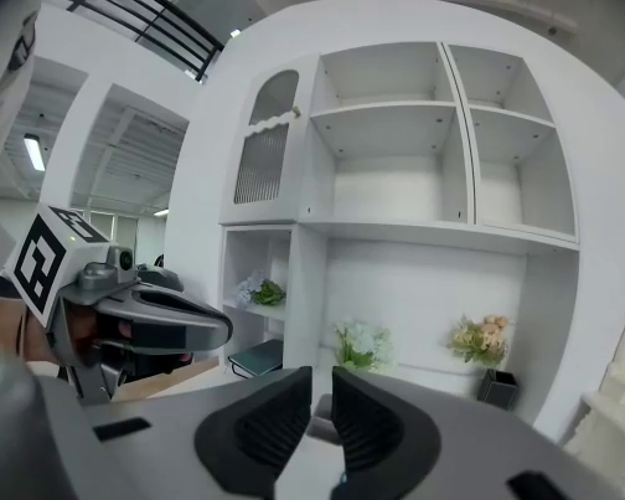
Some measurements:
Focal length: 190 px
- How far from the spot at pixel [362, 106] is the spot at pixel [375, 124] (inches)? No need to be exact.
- About 3 in.
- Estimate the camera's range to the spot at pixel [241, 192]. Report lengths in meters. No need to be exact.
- About 0.58 m.
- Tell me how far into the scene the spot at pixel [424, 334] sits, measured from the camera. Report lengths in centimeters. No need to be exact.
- About 52 cm.
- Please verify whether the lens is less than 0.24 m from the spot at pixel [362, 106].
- Nope.
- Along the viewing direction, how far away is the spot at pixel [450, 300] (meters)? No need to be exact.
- About 0.50 m.
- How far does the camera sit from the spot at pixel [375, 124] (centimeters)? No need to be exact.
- About 49 cm.
